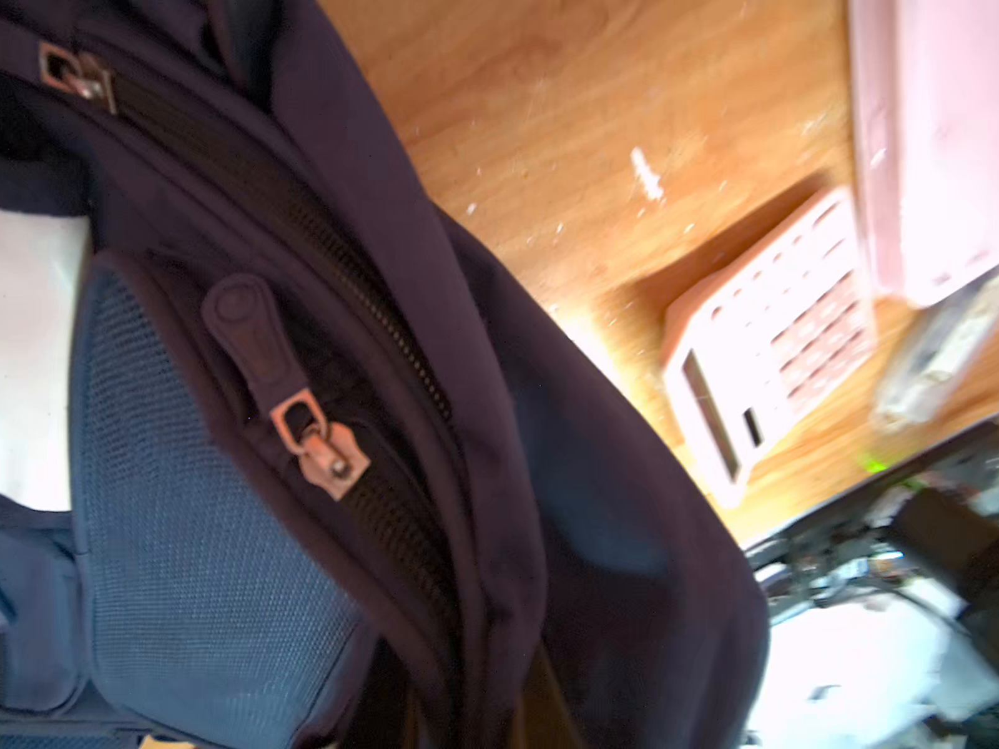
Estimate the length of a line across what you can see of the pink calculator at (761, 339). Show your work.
Actual span ≈ 14.5 cm
Opposite edges: (681, 430), (856, 233)
Span in the image = √((856 − 681)² + (430 − 233)²) = 264 px
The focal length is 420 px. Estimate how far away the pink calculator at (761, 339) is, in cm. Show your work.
Distance = focal length × actual span / span in the image = 420 × 14.5 / 264 = 23.1 cm
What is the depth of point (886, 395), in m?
0.300
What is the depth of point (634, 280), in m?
0.234
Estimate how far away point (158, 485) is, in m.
0.124
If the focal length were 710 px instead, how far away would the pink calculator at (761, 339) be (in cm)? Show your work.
Distance = focal length × actual span / span in the image = 710 × 14.5 / 264 = 39.0 cm
